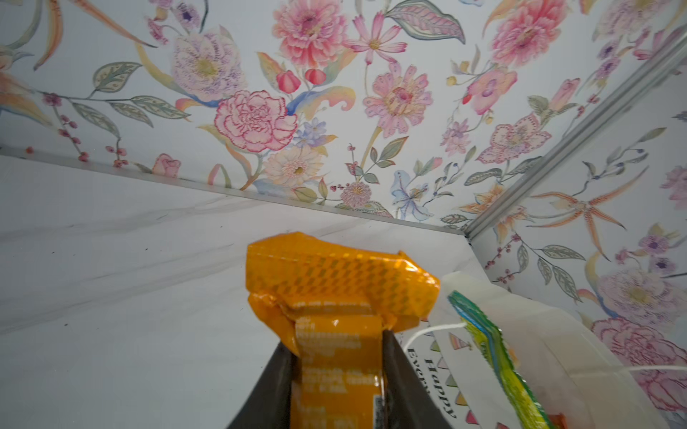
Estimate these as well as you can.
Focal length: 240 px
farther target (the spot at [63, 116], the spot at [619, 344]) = the spot at [619, 344]
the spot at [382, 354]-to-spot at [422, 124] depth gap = 48.2 cm
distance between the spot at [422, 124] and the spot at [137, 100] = 57.2 cm
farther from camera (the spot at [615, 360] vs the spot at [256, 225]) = the spot at [256, 225]
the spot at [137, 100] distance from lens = 43.3 cm
